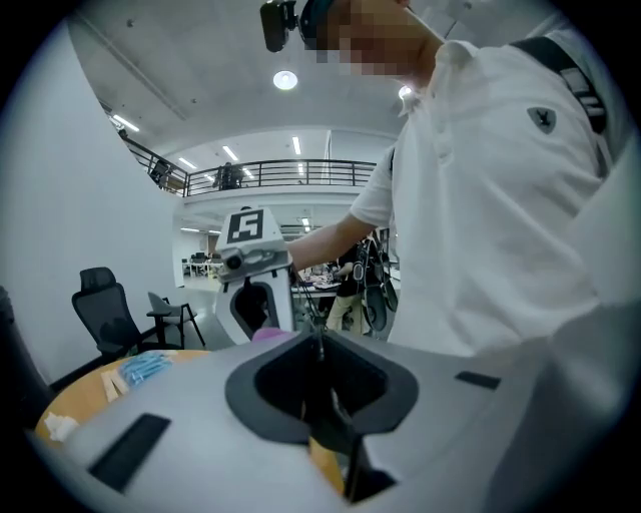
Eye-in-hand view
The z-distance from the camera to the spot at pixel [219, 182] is 3.66 m.
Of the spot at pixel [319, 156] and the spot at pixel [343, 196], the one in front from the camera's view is the spot at pixel [343, 196].
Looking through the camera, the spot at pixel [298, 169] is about 3.81 m away.
